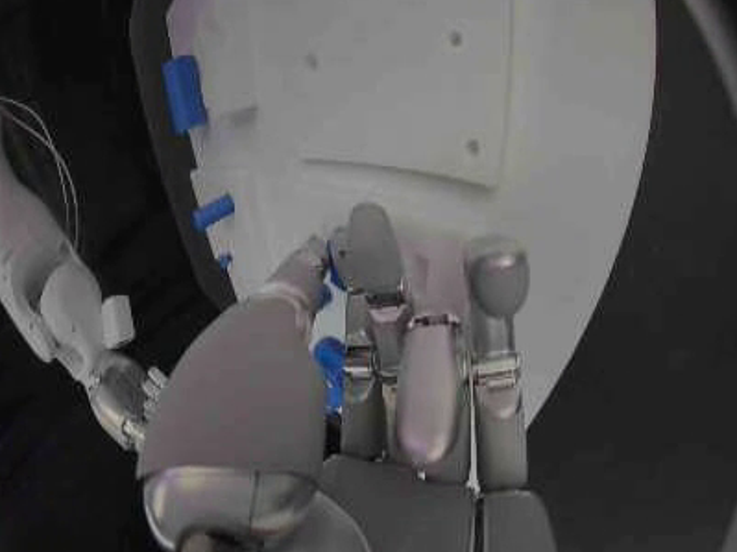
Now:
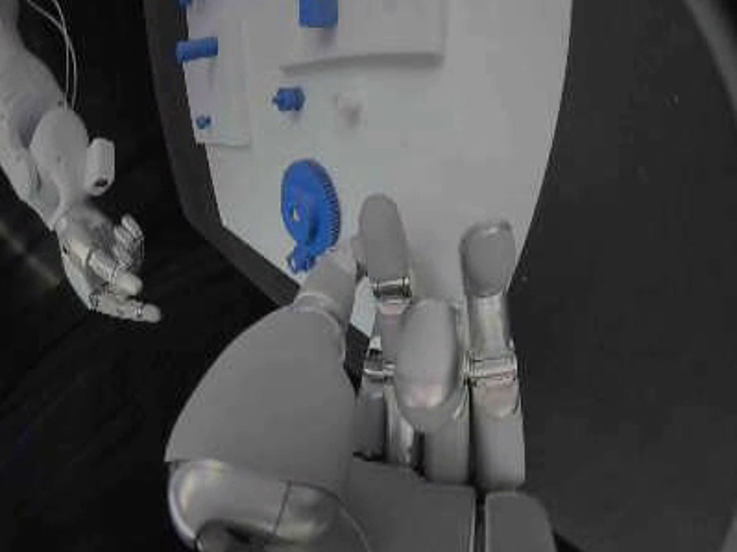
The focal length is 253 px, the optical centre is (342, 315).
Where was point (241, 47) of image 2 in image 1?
[256, 214]
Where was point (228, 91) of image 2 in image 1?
[246, 248]
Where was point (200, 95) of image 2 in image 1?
[212, 228]
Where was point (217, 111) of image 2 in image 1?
[234, 256]
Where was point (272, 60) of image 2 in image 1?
[296, 249]
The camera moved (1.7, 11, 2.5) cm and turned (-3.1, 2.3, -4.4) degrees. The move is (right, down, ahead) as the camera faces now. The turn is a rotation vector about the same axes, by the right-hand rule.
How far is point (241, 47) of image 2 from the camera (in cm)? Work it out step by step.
In image 1: (256, 214)
Lens distortion: too large to triangulate
Estimated depth ≈ 16.7 cm
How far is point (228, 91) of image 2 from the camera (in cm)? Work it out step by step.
In image 1: (246, 248)
Lens distortion: too large to triangulate
Estimated depth ≈ 20.2 cm
